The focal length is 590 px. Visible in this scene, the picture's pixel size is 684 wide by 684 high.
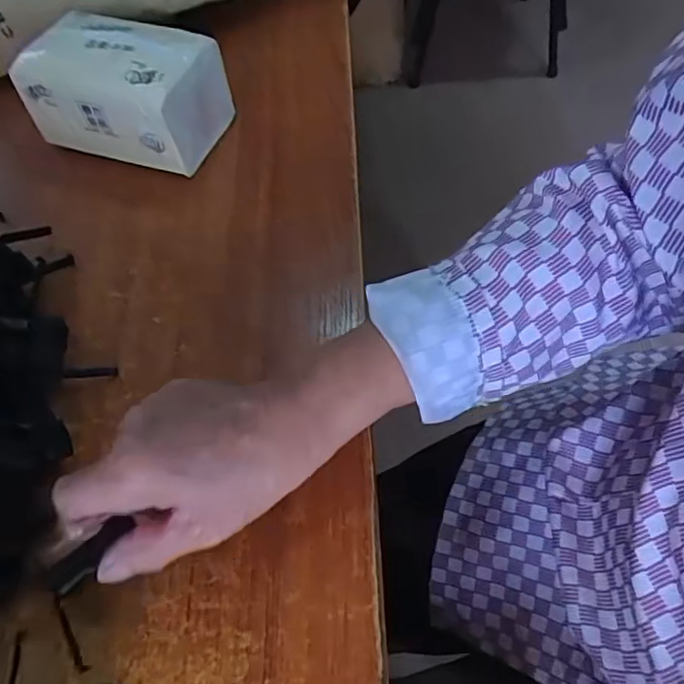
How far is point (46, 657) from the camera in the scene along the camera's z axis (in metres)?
0.288

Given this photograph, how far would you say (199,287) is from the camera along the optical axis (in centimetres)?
40.6

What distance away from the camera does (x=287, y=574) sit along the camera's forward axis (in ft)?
0.992

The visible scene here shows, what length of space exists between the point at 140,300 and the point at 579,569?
328mm

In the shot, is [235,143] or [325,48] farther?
[325,48]

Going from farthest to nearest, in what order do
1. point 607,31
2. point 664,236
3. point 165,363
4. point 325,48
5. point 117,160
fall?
1. point 607,31
2. point 325,48
3. point 117,160
4. point 165,363
5. point 664,236

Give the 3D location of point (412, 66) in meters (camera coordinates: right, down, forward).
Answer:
(0.170, -0.659, 1.426)

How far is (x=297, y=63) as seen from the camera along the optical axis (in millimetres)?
548

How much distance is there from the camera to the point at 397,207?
1.599m

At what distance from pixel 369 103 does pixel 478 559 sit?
1.252m

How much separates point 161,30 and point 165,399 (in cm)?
30.7

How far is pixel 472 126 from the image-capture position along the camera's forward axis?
153.9 centimetres

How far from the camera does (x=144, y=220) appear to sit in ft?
1.450

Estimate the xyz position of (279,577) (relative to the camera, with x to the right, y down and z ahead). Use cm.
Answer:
(-3.2, 12.1, 30.2)

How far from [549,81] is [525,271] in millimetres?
1422

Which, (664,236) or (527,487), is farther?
(527,487)

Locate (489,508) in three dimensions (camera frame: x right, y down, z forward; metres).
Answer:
(0.106, 0.120, 0.420)

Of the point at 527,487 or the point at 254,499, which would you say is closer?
the point at 254,499

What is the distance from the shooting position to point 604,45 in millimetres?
1521

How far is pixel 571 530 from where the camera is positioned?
14.39 inches

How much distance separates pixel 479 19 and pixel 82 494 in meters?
1.414

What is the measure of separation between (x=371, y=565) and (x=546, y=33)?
144.4cm

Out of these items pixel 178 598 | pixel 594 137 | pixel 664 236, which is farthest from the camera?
pixel 594 137
